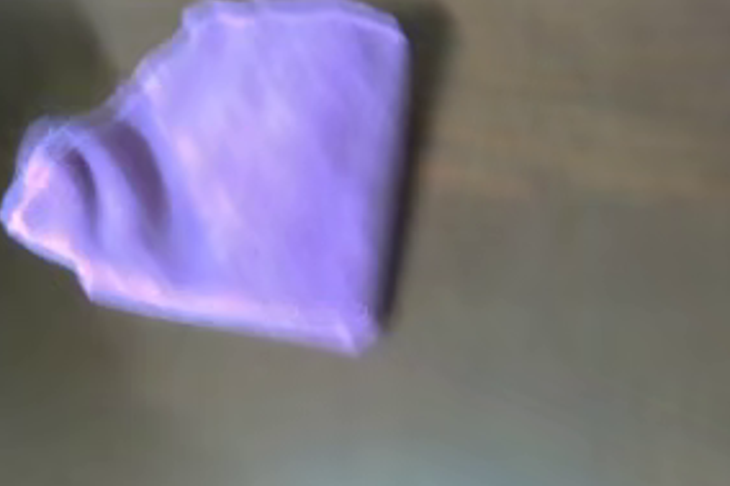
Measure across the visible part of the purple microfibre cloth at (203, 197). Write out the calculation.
True size ≈ 13.8 cm
Opposite edges: (180, 321), (240, 0)
Apparent size = √((240 - 180)² + (321 - 0)²) = 327 px
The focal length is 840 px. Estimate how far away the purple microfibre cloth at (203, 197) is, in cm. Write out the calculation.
Distance from the camera = focal length × true size / apparent size = 840 × 13.8 / 327 = 35.4 cm
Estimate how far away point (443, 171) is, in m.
0.346
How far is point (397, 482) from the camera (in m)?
0.324
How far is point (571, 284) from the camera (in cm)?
31.8
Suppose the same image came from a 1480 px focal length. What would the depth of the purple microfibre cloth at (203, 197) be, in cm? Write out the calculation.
Distance from the camera = focal length × true size / apparent size = 1480 × 13.8 / 327 = 62.5 cm
